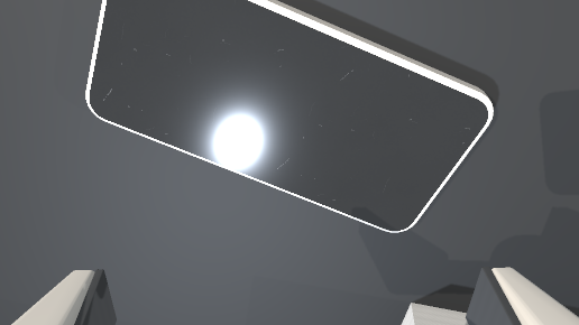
- the phone at (279, 95) camera depth: 178 millimetres
- front-most of the spot at (125, 252), the spot at (570, 216): The spot at (570, 216)
- the spot at (460, 294) z distance from camera: 232 millimetres
- the spot at (55, 156) distance from the phone at (279, 95): 107 millimetres
- distance camera to the spot at (55, 156): 211 millimetres
- the spot at (100, 130) camera range: 202 millimetres
